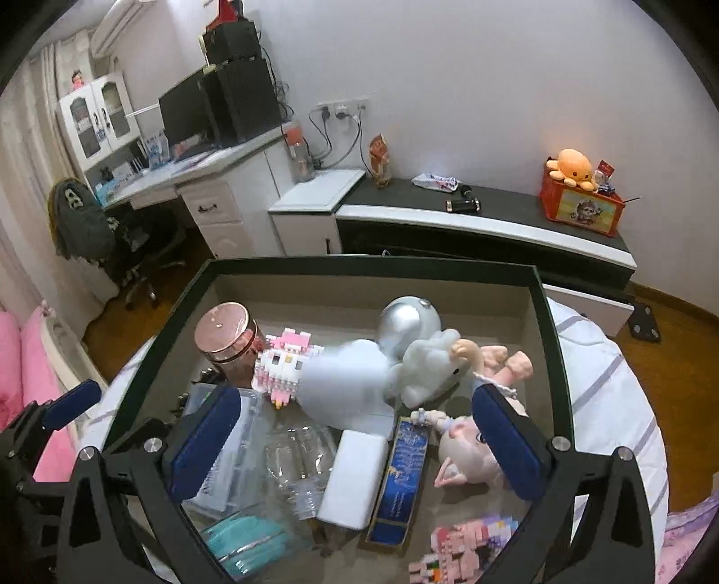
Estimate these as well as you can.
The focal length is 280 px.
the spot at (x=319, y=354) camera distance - 6.7 inches
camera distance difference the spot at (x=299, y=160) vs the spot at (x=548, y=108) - 18.5 inches
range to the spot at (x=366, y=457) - 4.7 inches
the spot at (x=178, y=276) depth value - 64.8 inches
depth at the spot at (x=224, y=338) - 6.6 inches
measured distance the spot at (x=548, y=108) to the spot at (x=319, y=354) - 47.1 inches
